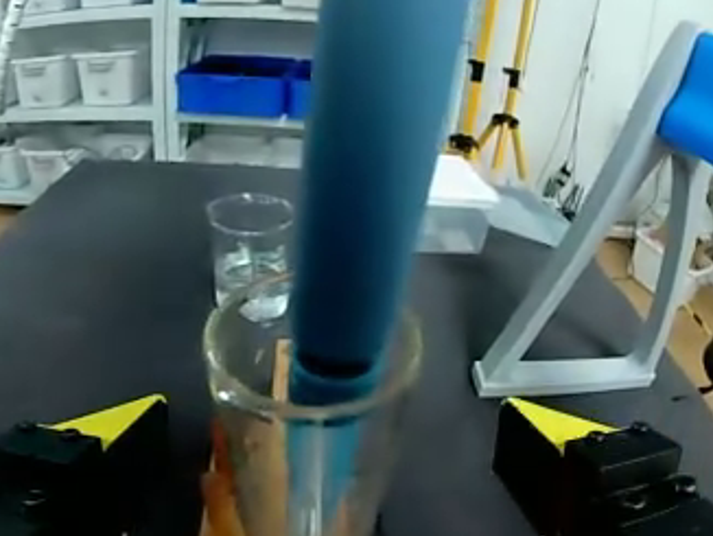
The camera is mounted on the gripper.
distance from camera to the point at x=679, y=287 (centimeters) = 27.6
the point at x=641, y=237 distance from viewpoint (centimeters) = 194.3
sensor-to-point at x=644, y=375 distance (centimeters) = 32.0
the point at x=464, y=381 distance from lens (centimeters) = 32.3
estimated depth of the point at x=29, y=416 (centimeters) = 23.6
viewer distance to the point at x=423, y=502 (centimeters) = 23.7
